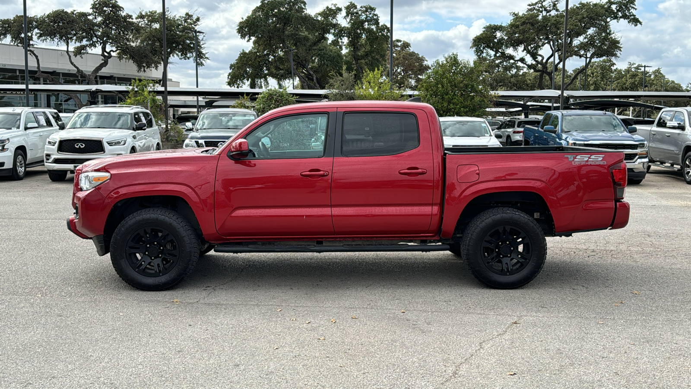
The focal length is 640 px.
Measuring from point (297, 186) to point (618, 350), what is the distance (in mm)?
3030

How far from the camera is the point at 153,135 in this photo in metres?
18.0

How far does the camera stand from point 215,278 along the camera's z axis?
6672mm

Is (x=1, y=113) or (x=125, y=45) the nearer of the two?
(x=1, y=113)

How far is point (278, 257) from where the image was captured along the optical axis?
25.4 ft

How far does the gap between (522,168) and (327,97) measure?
31007mm

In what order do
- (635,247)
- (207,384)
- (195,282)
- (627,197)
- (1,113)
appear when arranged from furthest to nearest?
1. (1,113)
2. (627,197)
3. (635,247)
4. (195,282)
5. (207,384)

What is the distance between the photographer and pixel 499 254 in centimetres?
618

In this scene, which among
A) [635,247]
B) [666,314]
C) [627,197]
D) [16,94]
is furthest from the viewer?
[16,94]

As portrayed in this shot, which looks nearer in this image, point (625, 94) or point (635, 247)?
point (635, 247)

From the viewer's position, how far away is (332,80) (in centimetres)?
3017

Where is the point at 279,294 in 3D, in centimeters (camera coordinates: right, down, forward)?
(-63, 95, 605)

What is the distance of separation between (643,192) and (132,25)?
1973 inches

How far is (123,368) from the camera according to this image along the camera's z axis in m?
4.25

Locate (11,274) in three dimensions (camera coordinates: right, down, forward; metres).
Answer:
(-3.53, 0.85, 6.77)

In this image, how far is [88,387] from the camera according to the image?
13.0 feet

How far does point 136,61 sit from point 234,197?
5324 cm

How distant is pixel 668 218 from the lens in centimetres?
1057

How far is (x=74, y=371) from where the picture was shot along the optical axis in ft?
13.8

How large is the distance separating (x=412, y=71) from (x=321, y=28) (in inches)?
841

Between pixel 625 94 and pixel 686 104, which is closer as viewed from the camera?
pixel 625 94

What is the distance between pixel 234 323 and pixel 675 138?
15.1 m

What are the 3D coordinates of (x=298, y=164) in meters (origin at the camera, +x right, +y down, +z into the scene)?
(-0.45, -0.29, 6.02)
